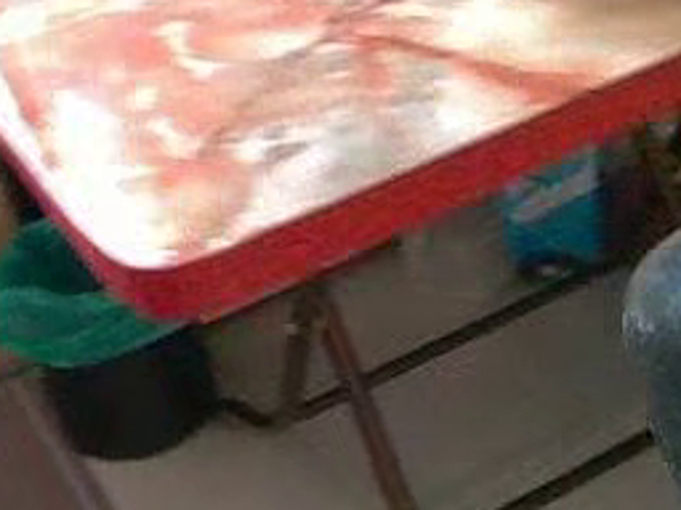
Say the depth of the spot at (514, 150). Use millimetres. 328
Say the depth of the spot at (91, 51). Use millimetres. 451
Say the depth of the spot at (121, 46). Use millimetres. 447
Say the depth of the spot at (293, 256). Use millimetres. 303
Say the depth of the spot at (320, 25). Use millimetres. 425
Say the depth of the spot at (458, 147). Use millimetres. 319
